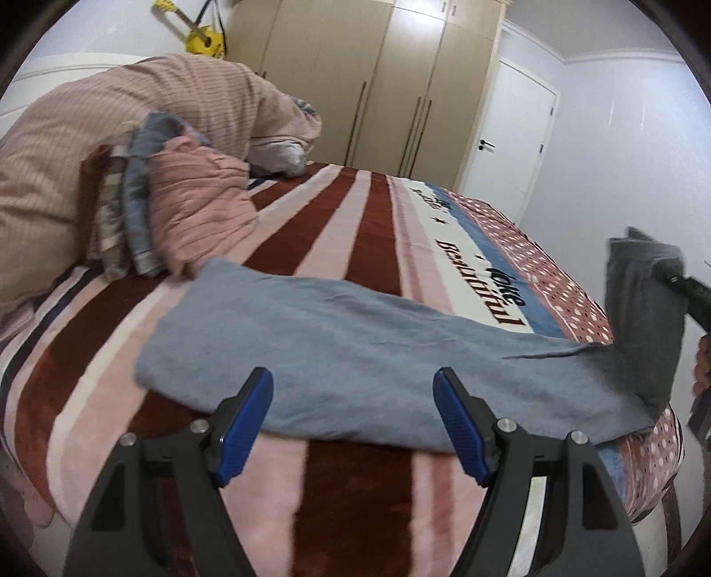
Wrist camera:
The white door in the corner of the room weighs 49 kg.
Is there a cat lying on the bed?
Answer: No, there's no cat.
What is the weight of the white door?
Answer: 49 kg
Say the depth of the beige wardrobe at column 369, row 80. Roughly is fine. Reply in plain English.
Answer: That's 59 inches.
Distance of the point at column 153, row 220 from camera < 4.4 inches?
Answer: no
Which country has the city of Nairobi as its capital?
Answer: Nairobi is the capital of Kenya.
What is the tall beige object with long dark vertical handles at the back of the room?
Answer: It is a wardrobe.
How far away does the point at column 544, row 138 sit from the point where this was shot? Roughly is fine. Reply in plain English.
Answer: Depth: 80 inches.
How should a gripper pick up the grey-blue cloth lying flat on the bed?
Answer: Pinch an edge and lift gently.
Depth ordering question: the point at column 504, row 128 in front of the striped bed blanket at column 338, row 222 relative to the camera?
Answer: no
